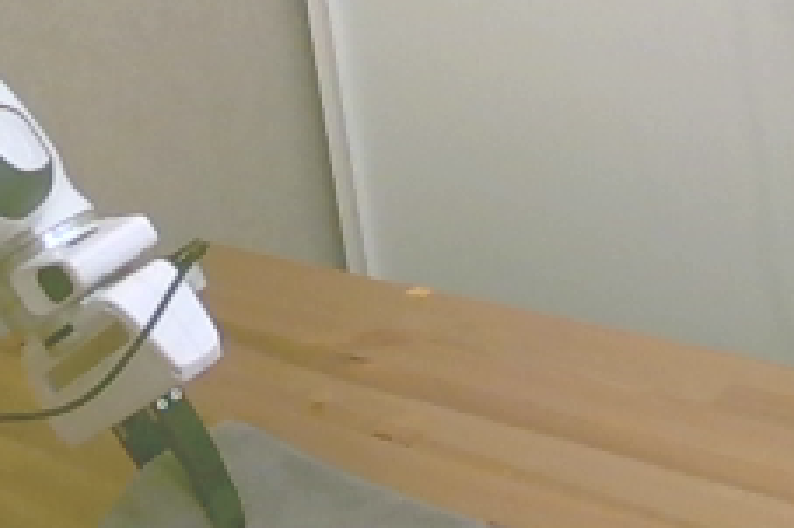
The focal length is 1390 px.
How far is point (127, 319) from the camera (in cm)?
81.8
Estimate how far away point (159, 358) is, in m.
0.82
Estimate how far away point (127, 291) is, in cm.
82.2
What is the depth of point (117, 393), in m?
0.88
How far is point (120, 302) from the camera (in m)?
0.82
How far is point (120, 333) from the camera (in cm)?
84.8
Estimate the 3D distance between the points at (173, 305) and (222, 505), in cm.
13.9
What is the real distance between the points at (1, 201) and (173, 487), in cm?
24.3
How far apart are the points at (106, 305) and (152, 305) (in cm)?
2.7
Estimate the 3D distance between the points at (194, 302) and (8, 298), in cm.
12.5
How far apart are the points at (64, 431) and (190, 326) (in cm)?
18.6
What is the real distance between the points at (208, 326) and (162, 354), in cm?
3.3
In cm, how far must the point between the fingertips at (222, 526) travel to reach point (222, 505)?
3.3
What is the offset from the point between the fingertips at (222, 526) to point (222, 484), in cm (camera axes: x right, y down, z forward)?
0.3, -3.3, -2.2
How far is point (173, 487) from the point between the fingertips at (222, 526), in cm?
4.2
